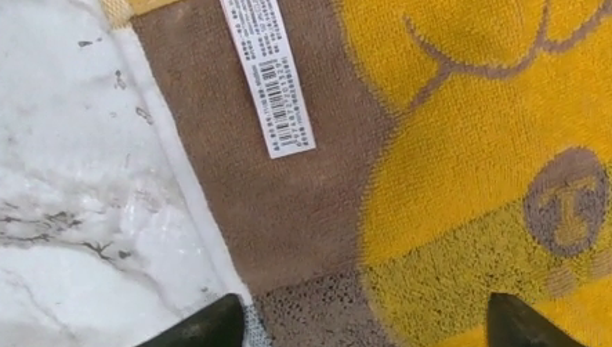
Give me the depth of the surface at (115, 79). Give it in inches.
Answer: 8 inches
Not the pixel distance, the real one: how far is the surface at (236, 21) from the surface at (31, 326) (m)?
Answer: 0.12 metres
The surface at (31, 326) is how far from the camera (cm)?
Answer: 22 centimetres
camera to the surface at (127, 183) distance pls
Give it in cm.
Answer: 20 centimetres
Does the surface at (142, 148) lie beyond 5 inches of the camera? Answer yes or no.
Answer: Yes
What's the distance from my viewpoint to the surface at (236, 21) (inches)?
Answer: 8 inches
